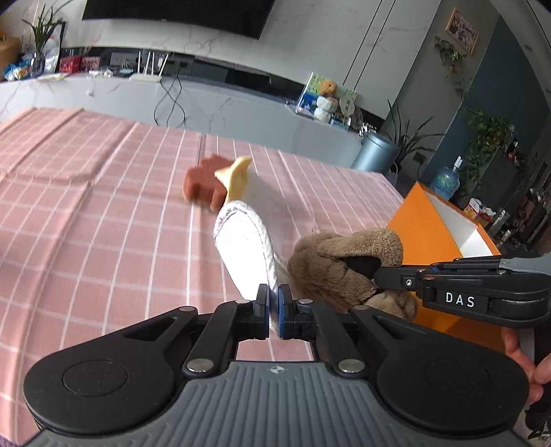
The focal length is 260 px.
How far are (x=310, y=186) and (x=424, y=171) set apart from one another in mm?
2373

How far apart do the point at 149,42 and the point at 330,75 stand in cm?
126.3

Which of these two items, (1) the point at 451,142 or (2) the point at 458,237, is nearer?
(2) the point at 458,237

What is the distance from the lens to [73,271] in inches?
7.79

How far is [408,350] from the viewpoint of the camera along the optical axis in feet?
0.199

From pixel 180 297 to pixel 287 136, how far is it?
59.38 inches

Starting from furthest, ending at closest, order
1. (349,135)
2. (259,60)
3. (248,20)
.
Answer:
(349,135), (259,60), (248,20)

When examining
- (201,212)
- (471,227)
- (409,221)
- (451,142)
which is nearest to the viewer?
(201,212)

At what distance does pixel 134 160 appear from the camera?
14.74 inches

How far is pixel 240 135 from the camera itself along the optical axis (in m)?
1.511

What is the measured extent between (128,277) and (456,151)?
2971mm

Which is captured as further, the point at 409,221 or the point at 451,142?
the point at 451,142

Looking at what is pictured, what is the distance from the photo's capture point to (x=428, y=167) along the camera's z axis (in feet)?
7.463

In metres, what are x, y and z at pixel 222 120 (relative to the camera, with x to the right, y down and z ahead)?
(-0.329, -0.657, 1.420)

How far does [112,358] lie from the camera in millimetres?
55

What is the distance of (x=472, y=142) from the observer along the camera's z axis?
206.1 centimetres

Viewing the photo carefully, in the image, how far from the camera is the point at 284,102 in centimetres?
162.2

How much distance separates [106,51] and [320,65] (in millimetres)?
1483

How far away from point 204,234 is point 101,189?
168 mm

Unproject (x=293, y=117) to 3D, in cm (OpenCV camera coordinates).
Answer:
(10.4, -70.1, 149.3)

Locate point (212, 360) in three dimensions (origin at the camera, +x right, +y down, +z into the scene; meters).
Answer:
(-0.017, 0.035, 0.061)

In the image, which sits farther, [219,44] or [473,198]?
[473,198]

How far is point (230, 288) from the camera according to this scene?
26.3 centimetres
